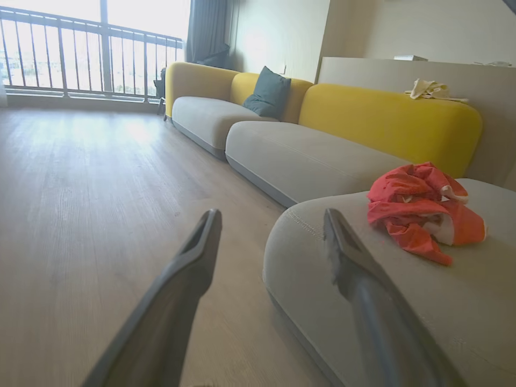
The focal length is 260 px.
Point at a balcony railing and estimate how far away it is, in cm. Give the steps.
Pixel: (64, 54)
Opposite edges: (75, 92), (87, 20)
Span in pixels = √((87 - 75)² + (92 - 20)²) = 73 px
True span ≈ 72.7 cm
Depth = focal length × true span / span in pixels = 260 × 72.7 / 73 = 258.9 cm
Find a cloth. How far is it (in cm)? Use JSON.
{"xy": [416, 195], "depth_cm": 52.9}
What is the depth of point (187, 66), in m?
2.464
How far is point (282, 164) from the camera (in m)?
1.233
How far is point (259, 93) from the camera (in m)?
2.015
